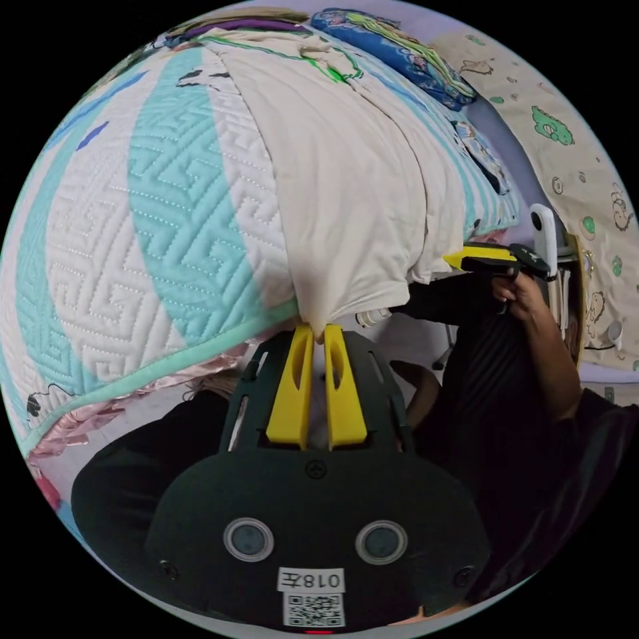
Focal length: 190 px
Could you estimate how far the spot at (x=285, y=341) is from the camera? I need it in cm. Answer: 10.6 cm
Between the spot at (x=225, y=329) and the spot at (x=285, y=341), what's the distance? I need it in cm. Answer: 4.7 cm
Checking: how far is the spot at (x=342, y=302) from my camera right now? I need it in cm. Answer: 15.7 cm
